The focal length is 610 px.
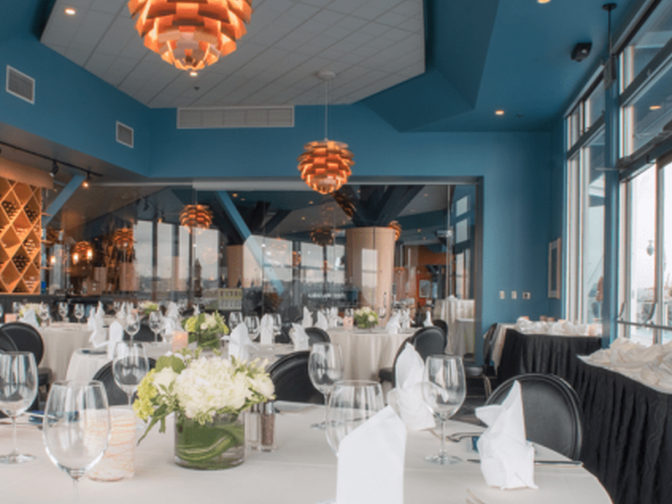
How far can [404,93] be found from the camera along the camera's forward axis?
28.2 ft

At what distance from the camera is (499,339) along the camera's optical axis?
25.9 feet

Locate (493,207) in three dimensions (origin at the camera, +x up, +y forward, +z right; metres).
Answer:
(0.65, 9.10, 2.28)

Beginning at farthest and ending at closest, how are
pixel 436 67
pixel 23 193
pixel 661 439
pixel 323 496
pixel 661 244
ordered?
pixel 23 193
pixel 436 67
pixel 661 244
pixel 661 439
pixel 323 496

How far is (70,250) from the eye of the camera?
10007mm

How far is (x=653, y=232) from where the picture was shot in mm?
5465

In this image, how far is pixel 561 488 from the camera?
4.64ft

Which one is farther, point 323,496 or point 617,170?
point 617,170

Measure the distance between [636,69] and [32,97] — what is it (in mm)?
6442

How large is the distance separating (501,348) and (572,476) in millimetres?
6508

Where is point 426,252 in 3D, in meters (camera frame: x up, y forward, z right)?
(0.00, 9.78, 1.42)

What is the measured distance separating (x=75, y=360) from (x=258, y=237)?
6191 millimetres

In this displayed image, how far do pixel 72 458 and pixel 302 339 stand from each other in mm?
3627

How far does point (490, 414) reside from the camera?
158cm

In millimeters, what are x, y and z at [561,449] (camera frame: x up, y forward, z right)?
(-635, 2030, 724)

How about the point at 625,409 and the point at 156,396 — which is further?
the point at 625,409

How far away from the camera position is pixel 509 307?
907cm

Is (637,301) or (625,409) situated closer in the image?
(625,409)

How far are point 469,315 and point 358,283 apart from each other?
5.85ft

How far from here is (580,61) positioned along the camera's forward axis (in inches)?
248

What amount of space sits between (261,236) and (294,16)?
4.34m

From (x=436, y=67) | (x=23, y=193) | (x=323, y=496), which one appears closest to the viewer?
(x=323, y=496)

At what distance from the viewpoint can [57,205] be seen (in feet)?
32.6
